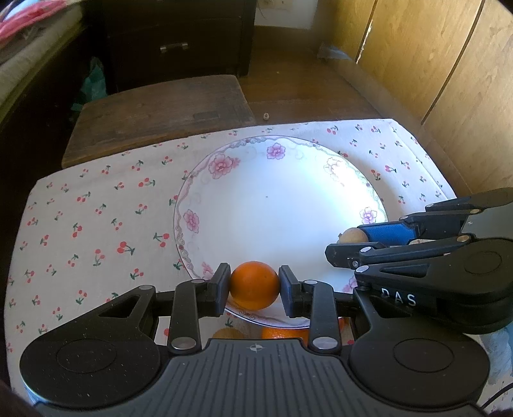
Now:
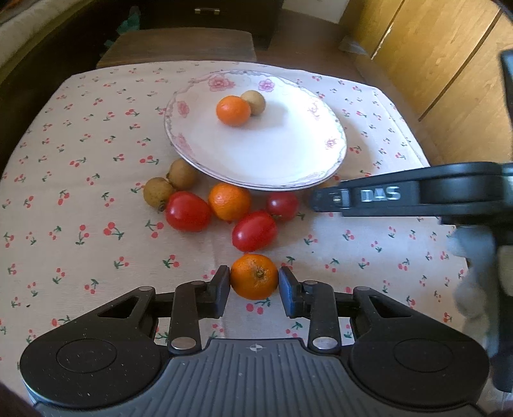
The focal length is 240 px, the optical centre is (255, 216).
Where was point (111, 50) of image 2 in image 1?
[73, 137]
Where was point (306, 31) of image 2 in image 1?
[280, 46]
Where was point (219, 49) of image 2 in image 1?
[205, 112]
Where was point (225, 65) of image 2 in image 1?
[221, 139]
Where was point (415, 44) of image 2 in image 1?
[401, 41]
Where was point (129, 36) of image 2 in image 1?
[91, 111]
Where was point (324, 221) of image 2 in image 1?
hidden
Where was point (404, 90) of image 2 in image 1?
[399, 94]
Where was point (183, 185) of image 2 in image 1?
hidden
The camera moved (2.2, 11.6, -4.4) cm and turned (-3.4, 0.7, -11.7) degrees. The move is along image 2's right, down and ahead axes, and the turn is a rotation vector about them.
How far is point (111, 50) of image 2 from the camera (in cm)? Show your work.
Match in image 1: (73, 137)
Lens distortion: too large to triangulate
Depth by eye ≈ 29.5 cm
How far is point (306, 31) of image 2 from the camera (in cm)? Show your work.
Match in image 1: (280, 46)
Lens distortion: too large to triangulate
Depth by eye ≈ 101.6 cm
